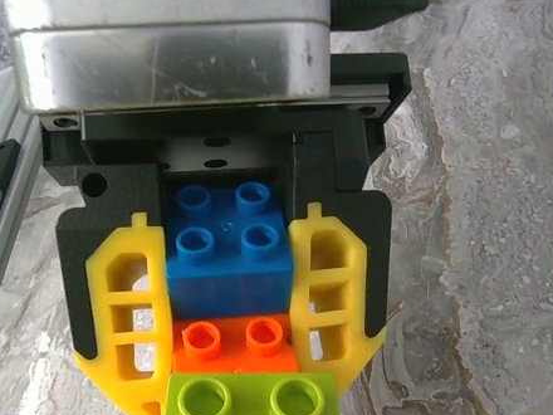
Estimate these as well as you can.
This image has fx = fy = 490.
[request] Is the blue block small enough across to fit a 51 millimeters opening?
[reply] Yes.
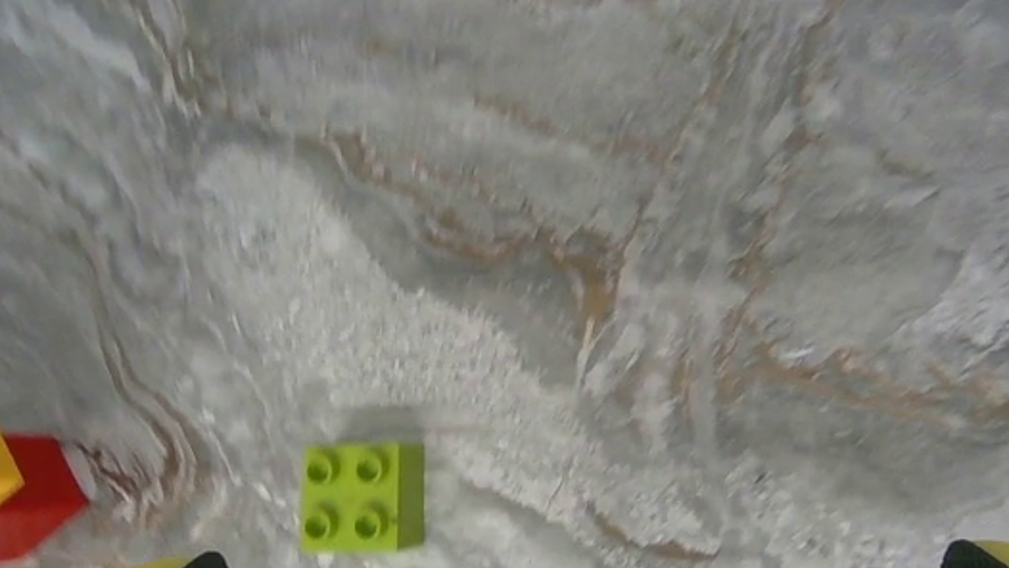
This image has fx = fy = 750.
[request] Is the lime green brick at [361, 496] small enough across to fit a 21 millimeters opening?
[reply] No.
